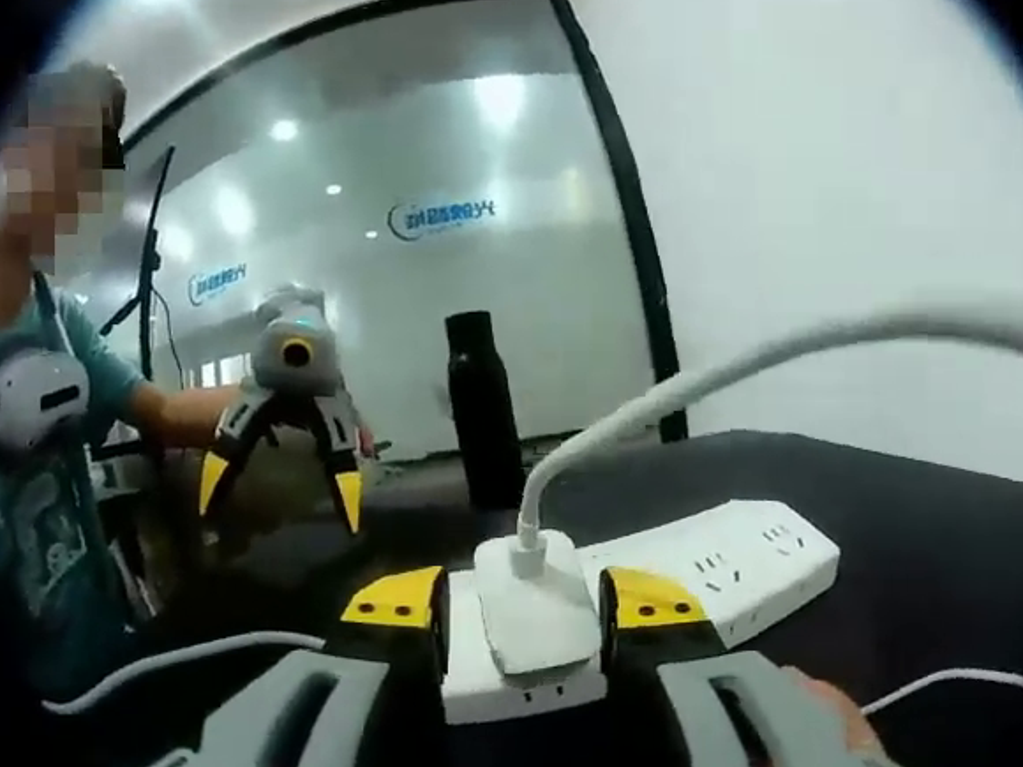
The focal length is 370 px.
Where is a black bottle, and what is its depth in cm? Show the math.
Position in the image: (475, 369)
Edges: (454, 417), (512, 406)
Size in pixels = sqrt((512 - 454)^2 + (417 - 406)^2) = 59 px
Physical size ≈ 6.1 cm
Depth = focal length * physical size / size in pixels = 370 * 6.1 / 59 = 38.3 cm
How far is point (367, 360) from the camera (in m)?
0.749
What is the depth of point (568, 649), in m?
0.089
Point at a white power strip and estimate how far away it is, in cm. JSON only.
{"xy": [746, 556], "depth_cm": 15.0}
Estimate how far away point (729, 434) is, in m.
0.524
